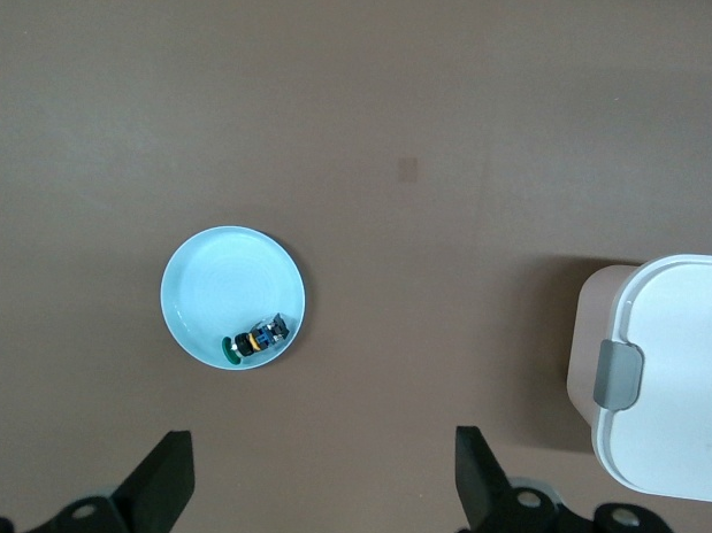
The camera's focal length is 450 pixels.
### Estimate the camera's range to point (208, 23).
Maybe 54.2 cm.

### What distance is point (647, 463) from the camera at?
Somewhere near 42.6 cm.

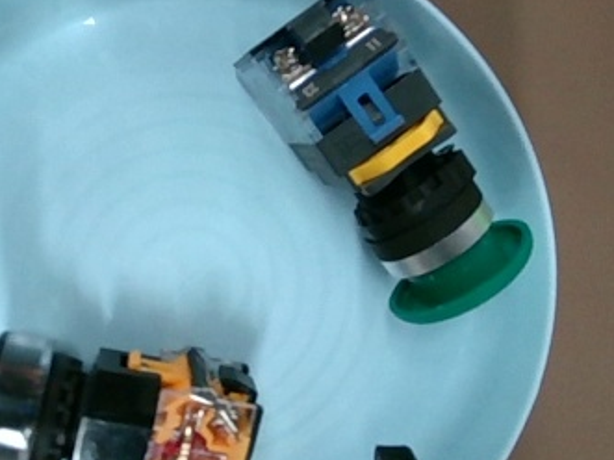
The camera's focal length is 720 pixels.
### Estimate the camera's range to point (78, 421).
Maybe 16.1 cm.

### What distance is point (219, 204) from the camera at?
Somewhere near 19.1 cm.

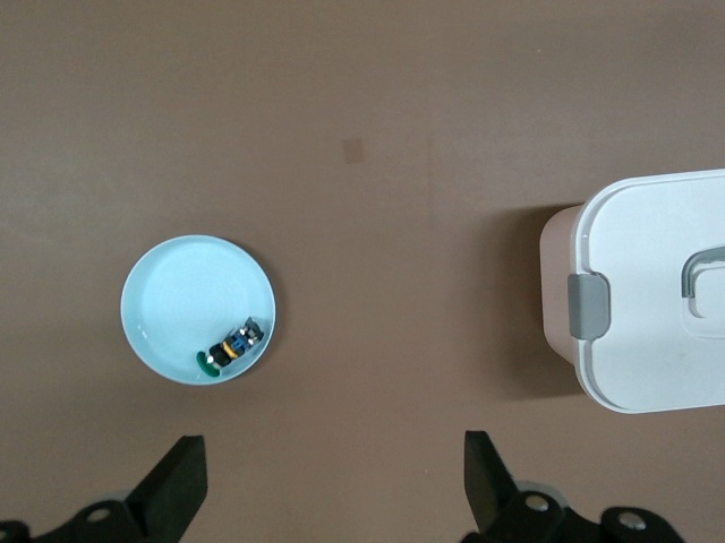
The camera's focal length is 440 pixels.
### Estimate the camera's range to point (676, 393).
Maybe 44.1 cm.

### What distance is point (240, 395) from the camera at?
Somewhere near 56.6 cm.

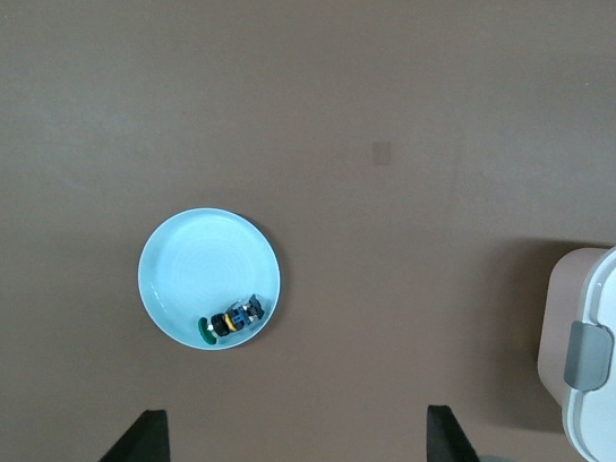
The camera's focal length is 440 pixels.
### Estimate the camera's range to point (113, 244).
Maybe 59.4 cm.

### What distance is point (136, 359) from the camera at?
Somewhere near 60.4 cm.

